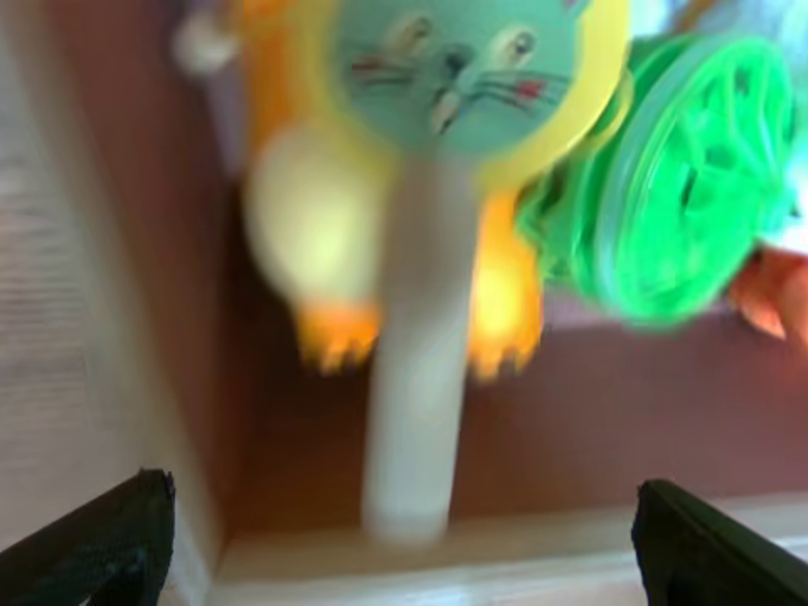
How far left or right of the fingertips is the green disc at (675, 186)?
1.8 inches right
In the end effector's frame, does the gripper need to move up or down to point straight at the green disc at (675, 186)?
up
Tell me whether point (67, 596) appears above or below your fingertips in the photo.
below
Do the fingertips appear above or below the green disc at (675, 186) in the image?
below
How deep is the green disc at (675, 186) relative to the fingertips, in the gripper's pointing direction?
about 0.9 inches
